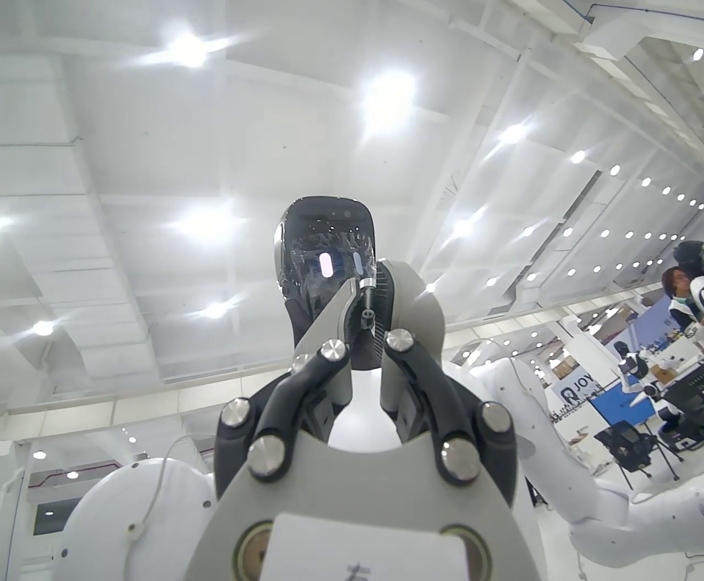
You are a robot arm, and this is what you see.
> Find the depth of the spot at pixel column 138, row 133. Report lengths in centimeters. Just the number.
252.7
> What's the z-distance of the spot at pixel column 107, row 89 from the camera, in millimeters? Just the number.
2246
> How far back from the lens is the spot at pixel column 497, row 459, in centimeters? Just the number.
6.0
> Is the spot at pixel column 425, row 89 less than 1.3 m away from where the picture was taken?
no
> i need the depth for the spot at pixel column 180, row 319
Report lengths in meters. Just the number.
3.900
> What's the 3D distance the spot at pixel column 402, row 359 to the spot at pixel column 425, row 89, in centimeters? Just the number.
384.0
